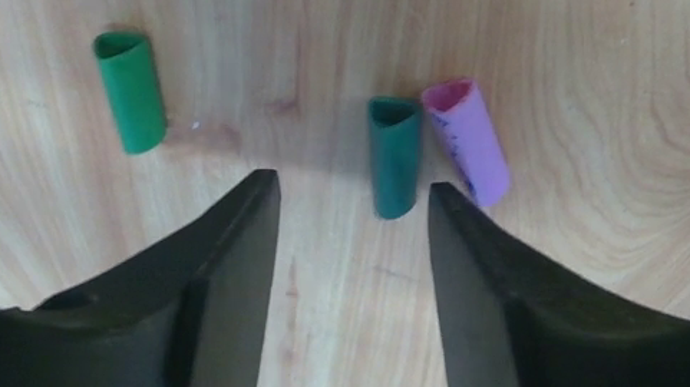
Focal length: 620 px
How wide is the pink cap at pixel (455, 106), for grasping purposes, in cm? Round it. Maybe 1 cm.
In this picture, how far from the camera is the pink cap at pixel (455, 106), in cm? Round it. I'd estimate 13 cm.
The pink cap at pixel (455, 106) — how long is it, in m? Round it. 0.03 m.
